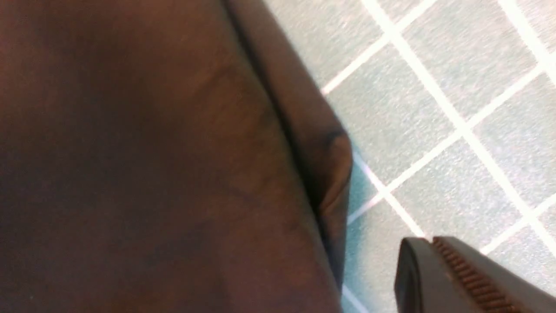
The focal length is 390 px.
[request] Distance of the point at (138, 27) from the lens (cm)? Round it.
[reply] The point at (138, 27) has a depth from the camera of 14 centimetres.
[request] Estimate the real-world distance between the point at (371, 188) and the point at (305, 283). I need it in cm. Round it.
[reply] distance from the point at (371, 188) to the point at (305, 283) is roughly 5 centimetres
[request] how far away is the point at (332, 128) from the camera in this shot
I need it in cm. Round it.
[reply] The range from the camera to the point at (332, 128) is 16 centimetres.
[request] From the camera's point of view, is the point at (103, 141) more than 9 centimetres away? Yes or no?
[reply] yes
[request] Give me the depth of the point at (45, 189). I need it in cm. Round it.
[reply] In this image, the depth of the point at (45, 189) is roughly 15 centimetres.
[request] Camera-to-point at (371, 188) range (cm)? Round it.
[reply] The range from the camera to the point at (371, 188) is 17 centimetres.
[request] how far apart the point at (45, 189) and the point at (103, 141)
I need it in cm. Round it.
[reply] Straight-line distance, the point at (45, 189) to the point at (103, 141): 3 centimetres.
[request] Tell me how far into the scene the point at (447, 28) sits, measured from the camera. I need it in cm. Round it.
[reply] The distance between the lens and the point at (447, 28) is 15 centimetres.
